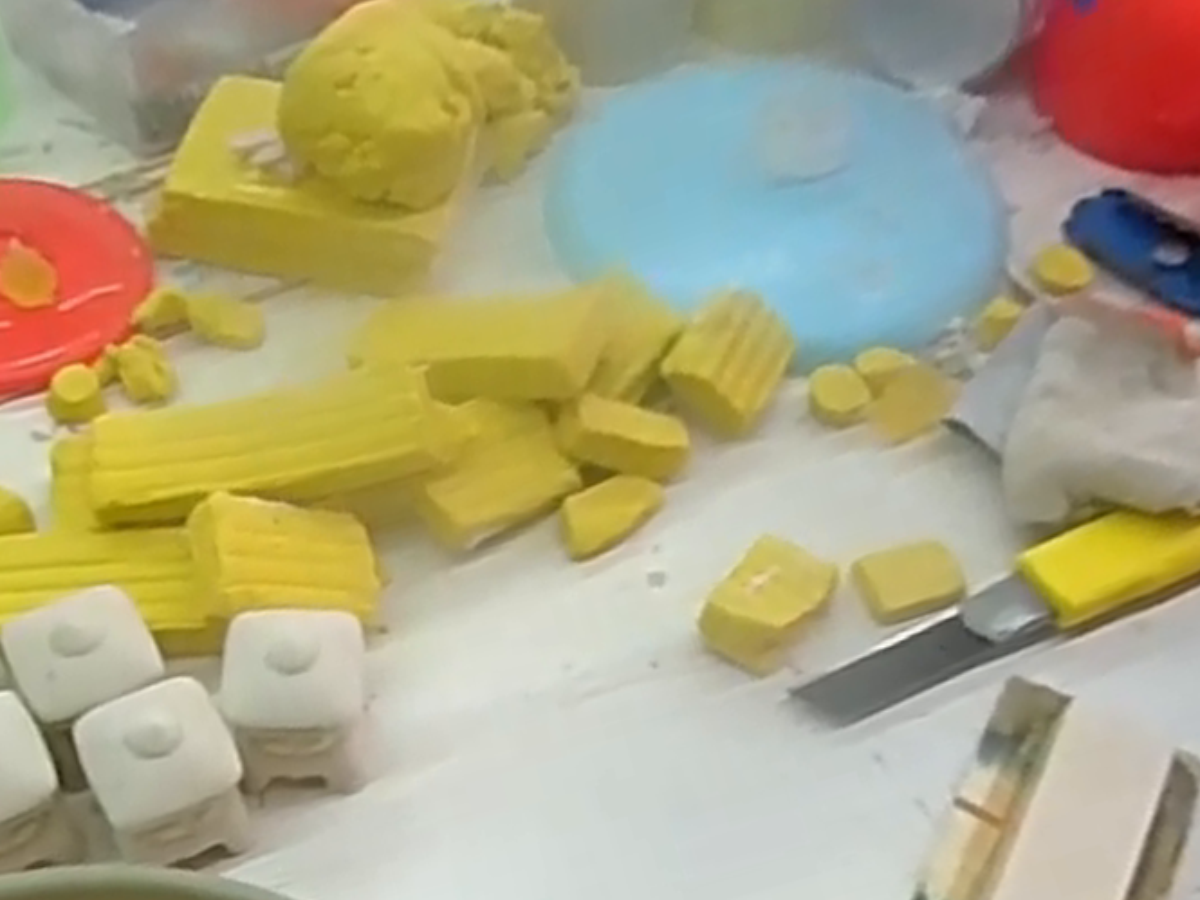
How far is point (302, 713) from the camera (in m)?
0.411
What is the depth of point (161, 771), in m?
0.394
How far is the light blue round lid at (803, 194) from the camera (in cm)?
60.1
